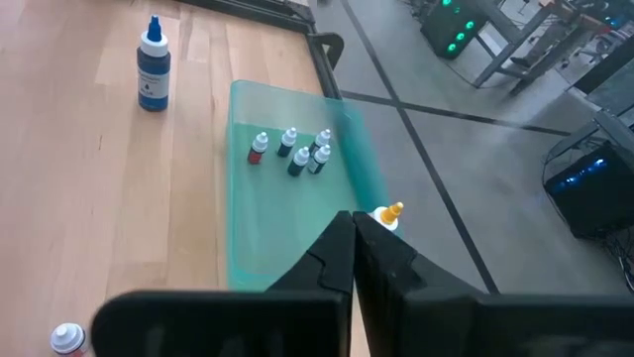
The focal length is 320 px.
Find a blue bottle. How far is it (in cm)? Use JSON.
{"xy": [153, 56], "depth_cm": 35.0}
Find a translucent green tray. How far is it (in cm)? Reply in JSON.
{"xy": [282, 206], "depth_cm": 39.7}
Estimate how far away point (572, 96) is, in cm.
421.6
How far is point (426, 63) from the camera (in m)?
3.125
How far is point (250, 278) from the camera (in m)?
0.329
